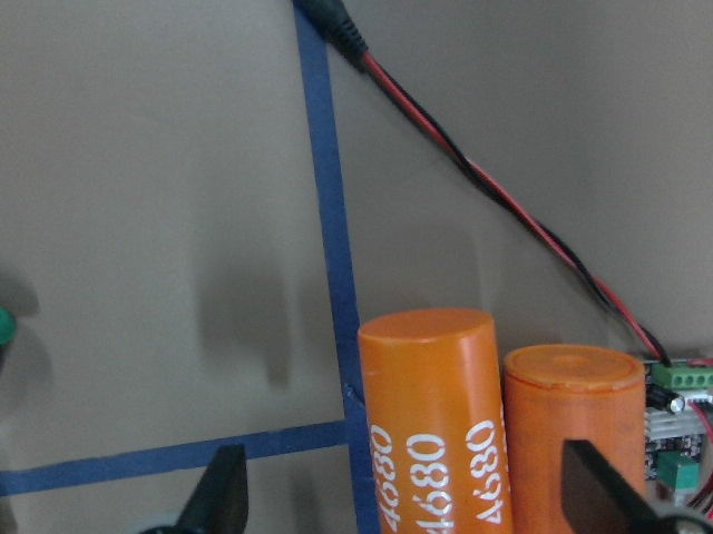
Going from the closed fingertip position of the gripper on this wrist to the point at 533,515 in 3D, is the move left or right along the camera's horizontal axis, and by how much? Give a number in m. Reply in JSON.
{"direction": "right", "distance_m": 0.045}

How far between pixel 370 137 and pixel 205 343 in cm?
9.9

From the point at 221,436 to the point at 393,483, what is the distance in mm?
73

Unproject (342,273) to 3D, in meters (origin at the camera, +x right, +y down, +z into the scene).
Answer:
(-0.006, 0.002, 0.196)

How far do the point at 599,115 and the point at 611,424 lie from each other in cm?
11.4

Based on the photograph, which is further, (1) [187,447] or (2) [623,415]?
(1) [187,447]

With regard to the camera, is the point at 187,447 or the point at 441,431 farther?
the point at 187,447

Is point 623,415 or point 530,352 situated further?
point 530,352

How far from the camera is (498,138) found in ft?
0.640

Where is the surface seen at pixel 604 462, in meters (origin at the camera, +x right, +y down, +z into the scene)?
(0.061, 0.048, 0.129)

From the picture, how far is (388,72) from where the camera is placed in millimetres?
190

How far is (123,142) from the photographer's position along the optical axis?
7.32 inches

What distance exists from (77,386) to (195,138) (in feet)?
0.336

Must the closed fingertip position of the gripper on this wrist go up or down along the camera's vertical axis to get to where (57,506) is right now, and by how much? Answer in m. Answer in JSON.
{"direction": "down", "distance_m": 0.033}

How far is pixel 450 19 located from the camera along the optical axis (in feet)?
0.622

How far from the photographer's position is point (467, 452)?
6.17 inches

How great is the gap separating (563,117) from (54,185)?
18.9cm

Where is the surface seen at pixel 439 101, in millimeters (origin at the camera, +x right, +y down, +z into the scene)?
(30, -62, 192)

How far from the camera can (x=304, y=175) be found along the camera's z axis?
7.53 inches

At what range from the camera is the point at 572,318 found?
0.204 meters

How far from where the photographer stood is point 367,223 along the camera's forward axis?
0.638ft

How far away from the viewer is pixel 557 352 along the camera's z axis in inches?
7.53

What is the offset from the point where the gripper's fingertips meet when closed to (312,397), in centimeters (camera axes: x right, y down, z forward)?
(-3.1, -0.8, 3.9)

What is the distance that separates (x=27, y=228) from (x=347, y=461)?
0.147m

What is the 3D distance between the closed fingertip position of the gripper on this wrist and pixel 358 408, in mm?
43
